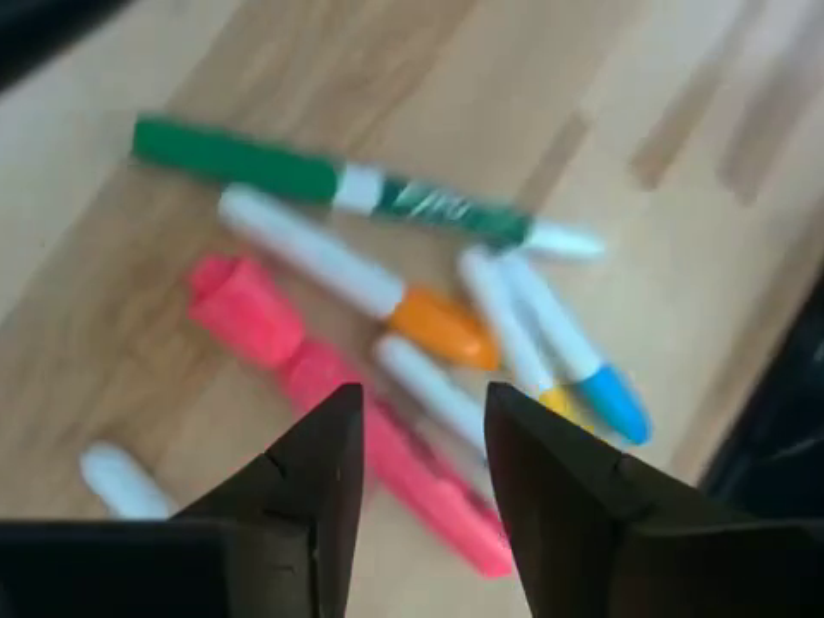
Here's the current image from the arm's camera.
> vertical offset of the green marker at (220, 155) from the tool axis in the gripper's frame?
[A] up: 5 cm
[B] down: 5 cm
A
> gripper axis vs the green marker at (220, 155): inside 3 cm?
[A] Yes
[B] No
B
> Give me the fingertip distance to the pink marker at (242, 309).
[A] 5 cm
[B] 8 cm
A
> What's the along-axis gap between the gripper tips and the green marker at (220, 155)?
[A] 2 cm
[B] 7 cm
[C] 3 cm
C
